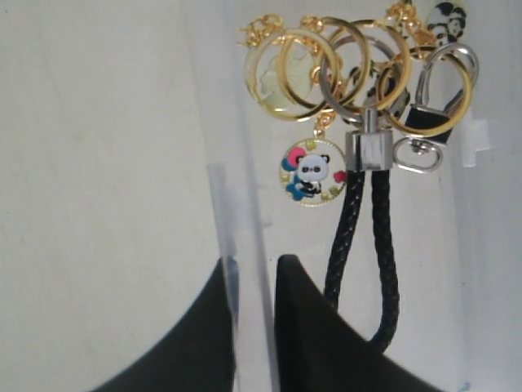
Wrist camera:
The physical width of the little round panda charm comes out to 2.3 cm.
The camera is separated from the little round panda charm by 14.4 cm.
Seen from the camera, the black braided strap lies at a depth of 24.1 cm.
